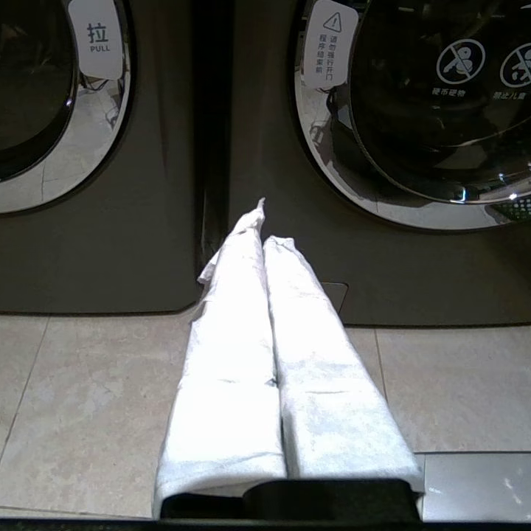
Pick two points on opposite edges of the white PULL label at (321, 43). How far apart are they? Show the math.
Actual span ≈ 5.3 cm
Endpoints: (305, 40), (349, 49)
Apparent span = √((349 − 305)² + (49 − 40)²) = 45 px
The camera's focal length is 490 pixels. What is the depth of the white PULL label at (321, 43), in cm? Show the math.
Distance from the camera = focal length × actual span ÷ apparent span = 490 × 5.3 ÷ 45 = 57.7 cm
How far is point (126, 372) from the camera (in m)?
0.937
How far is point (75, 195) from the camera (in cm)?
75.8
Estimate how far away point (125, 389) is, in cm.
91.4
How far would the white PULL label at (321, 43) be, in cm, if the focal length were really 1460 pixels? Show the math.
Distance from the camera = focal length × actual span ÷ apparent span = 1460 × 5.3 ÷ 45 = 172.0 cm
